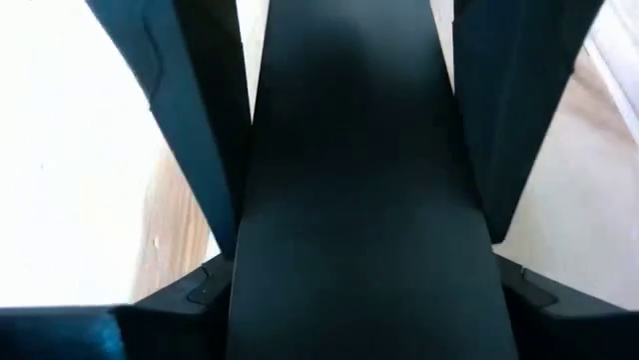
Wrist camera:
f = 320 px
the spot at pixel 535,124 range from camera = 2.4 inches.
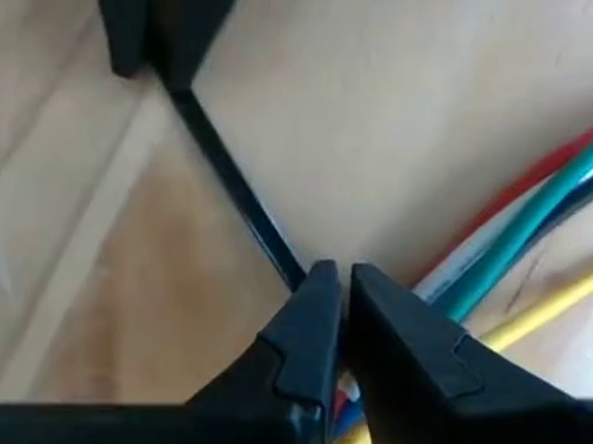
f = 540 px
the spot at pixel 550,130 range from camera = 4.5 inches.
